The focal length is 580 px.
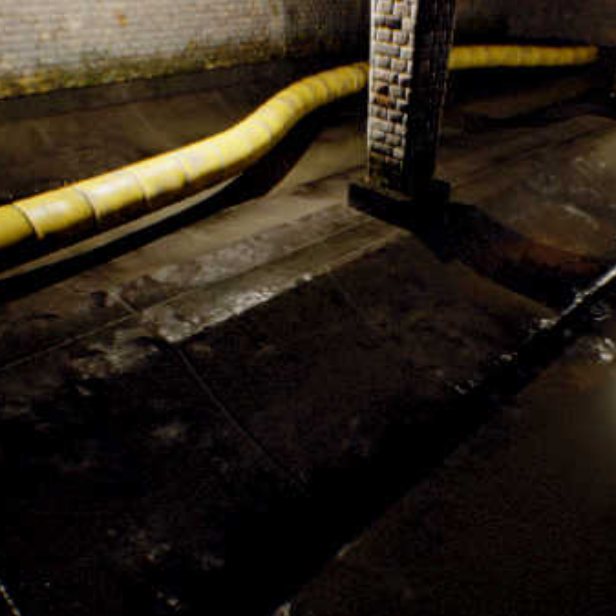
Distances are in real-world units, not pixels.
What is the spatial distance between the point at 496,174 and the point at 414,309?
246 cm

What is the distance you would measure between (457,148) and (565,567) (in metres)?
6.00

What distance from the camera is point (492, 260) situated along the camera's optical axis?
4.85 meters

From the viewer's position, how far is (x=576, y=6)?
41.7ft

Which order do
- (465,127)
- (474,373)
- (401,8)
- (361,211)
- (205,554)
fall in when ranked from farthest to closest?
(465,127) > (361,211) > (401,8) > (474,373) > (205,554)

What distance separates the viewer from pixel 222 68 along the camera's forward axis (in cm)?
890

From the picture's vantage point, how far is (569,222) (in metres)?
5.56

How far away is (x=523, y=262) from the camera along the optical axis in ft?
16.1

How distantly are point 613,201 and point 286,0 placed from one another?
599 cm

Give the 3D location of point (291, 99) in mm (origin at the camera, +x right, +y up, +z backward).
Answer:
(-169, 2605, -7458)

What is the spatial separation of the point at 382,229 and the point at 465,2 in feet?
31.7

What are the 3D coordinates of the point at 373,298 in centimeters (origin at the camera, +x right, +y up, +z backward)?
(49, 6, -418)

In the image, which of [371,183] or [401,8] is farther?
[371,183]

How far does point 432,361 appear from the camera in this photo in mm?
3830

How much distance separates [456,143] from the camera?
25.9 feet

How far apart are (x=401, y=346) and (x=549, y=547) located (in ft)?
5.14

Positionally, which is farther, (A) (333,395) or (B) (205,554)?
(A) (333,395)

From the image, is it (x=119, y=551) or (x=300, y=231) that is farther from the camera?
(x=300, y=231)

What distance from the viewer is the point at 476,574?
105 inches

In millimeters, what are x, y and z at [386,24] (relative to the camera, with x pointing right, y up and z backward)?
(593, 2059, -4283)

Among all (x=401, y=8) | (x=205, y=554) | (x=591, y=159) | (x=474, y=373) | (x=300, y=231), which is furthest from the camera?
(x=591, y=159)

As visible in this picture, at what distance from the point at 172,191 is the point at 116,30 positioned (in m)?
3.64

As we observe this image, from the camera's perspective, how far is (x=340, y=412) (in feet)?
11.2
